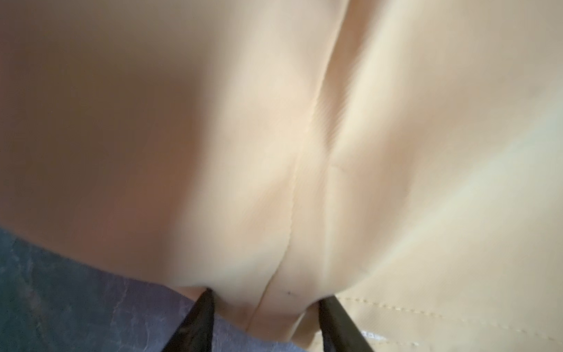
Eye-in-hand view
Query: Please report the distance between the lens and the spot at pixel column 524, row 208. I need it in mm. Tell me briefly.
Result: Close to 78 mm.
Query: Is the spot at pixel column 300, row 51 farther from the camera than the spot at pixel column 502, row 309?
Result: No
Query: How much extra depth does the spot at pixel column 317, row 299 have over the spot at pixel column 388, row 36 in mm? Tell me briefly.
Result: Estimated 32 mm.
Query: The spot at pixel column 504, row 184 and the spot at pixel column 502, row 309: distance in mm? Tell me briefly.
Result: About 50 mm apart.
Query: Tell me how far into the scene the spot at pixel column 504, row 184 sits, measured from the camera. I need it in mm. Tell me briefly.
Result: Around 75 mm.
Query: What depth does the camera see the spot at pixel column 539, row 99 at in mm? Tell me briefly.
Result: Estimated at 66 mm.
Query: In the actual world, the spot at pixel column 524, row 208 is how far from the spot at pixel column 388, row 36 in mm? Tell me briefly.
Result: roughly 66 mm
